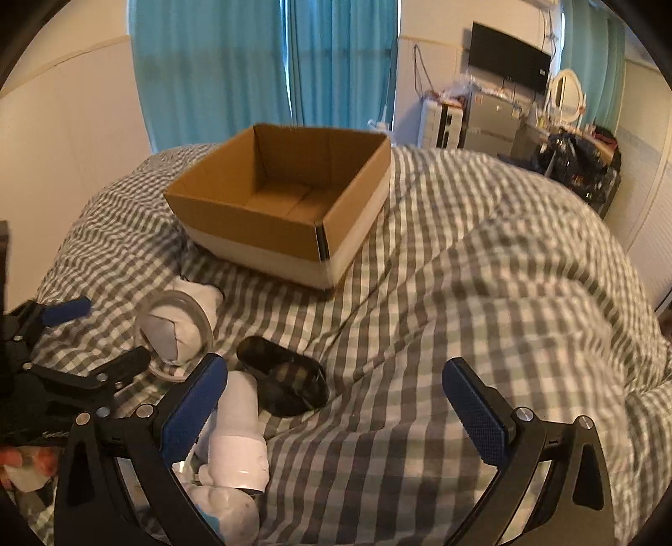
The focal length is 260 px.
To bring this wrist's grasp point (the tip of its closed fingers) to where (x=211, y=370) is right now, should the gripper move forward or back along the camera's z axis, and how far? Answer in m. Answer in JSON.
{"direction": "back", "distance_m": 0.040}

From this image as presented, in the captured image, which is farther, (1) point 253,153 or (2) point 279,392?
(1) point 253,153

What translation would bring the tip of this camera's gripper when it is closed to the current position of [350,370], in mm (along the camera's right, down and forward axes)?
(11, 35, 72)

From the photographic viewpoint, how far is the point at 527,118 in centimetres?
133.8

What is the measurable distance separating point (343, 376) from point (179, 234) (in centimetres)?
31.9

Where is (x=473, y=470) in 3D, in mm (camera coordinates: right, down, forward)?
(63, 87, 83)

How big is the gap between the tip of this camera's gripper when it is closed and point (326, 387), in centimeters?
8.7

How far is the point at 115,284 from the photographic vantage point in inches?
8.81

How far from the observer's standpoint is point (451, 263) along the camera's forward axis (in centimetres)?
23.3

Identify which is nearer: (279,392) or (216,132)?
(279,392)

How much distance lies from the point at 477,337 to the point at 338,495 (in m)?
0.126

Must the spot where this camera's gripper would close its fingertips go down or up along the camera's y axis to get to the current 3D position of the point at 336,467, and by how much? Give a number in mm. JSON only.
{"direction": "down", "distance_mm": 66}

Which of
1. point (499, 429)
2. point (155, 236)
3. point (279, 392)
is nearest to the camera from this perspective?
point (499, 429)

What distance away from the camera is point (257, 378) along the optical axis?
18.9cm

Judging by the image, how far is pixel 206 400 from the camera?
0.080 m

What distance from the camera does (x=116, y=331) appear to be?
0.645ft

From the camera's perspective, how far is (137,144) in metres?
0.627

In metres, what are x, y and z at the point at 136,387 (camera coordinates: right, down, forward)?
(-0.191, 0.101, 0.177)

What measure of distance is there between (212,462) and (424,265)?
25.2cm

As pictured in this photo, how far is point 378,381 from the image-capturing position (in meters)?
0.166

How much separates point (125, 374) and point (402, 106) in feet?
7.681

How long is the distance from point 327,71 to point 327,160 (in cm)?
209.0

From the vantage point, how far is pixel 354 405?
0.161 meters

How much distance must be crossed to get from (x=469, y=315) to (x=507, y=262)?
0.231 ft

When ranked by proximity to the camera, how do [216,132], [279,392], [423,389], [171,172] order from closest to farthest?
[423,389] < [279,392] < [171,172] < [216,132]

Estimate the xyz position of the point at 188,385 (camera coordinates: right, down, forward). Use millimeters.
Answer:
(-51, 36, 74)

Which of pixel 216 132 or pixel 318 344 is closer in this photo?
pixel 318 344
